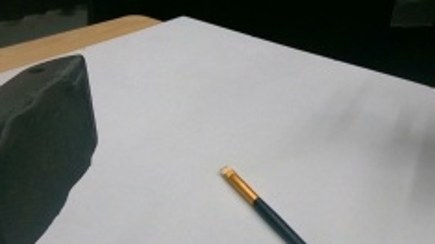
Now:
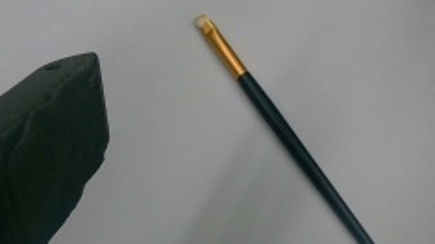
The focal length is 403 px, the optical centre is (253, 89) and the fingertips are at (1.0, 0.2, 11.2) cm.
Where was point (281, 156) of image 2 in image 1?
out of view
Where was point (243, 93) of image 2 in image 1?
[257, 213]
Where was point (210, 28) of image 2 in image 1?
[231, 174]
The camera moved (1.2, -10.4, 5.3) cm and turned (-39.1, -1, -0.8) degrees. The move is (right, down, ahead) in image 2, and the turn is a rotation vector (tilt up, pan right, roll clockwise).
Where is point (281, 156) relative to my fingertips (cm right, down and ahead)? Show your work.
In image 1: out of view, so can't triangulate
Estimated depth ≈ 19.1 cm
Right of the camera = (x − centre x) × depth / focal length = (281 − 253) × 19.1 / 403 = 1.3 cm
Down from the camera = (y − centre y) × depth / focal length = (156 − 89) × 19.1 / 403 = 3.2 cm
Offset = (right, down, depth) − fingertips = (1.3, 3.2, 19.1) − (1.0, 0.2, 11.2) = (0.3, 3.0, 7.9) cm
Between the fingers? no
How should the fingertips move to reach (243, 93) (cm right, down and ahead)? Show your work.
In image 1: (257, 213)
Lens distortion: small
Corrected for the turn = (257, 213) rotated by (39.1, 1, 0.8) degrees = (265, -74)
Shift in y = -74 − 93 = -167 px
Pixels from centre = -74 − 89 = -163 px
Depth = (focal length × move down − pixels from centre × move ahead) / shift = (403 × (-10.4) − (-163) × 5.3) / (-167) = (-4191.2 − (-863.9)) / (-167) = -3327.3 / (-167) = 19.9 cm
Right of the camera = (x − centre x) × depth / focal length = (243 − 253) × 19.9 / 403 = -0.5 cm
Down from the camera = (y − centre y) × depth / focal length = (93 − 89) × 19.9 / 403 = 0.2 cm
Offset = (right, down, depth) − fingertips = (-0.5, 0.2, 19.9) − (1.0, 0.2, 11.2) = (-1.5, 0.0, 8.7) cm
Between the fingers? no
